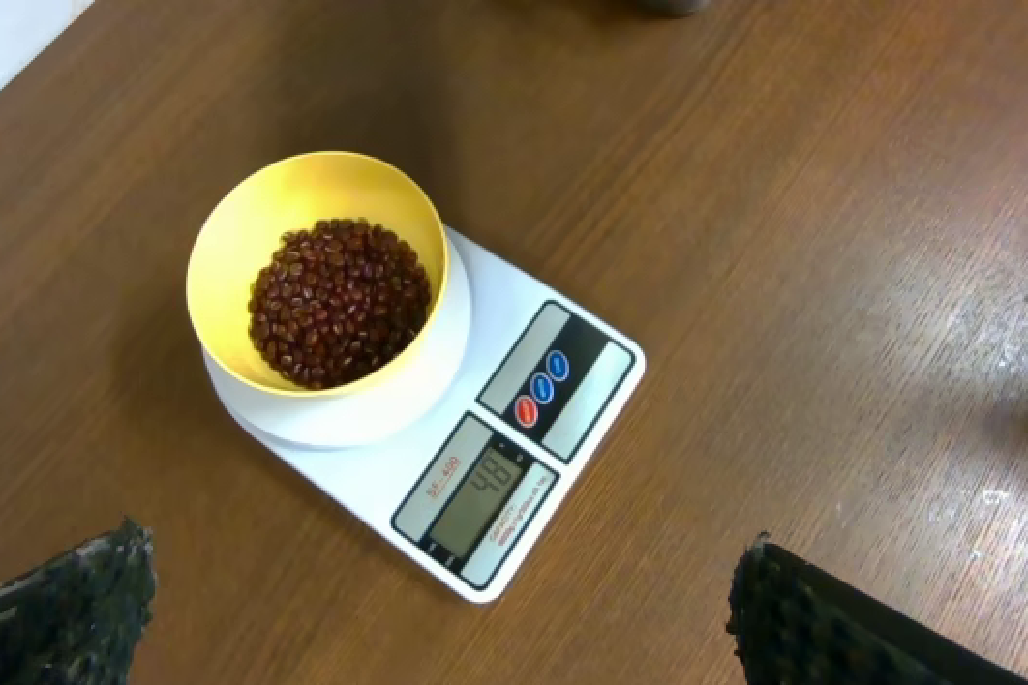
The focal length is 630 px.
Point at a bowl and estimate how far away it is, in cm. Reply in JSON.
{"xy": [244, 229], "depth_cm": 31.0}
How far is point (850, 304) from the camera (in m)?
0.337
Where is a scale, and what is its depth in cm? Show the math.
Pixel: (492, 306)
Opposite edges: (337, 501), (500, 258)
Size in pixels = √((500 - 337)² + (501 - 258)²) = 293 px
True size ≈ 15.2 cm
Distance = focal length · true size / size in pixels = 630 · 15.2 / 293 = 32.7 cm
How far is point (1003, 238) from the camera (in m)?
0.341
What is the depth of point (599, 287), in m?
0.355
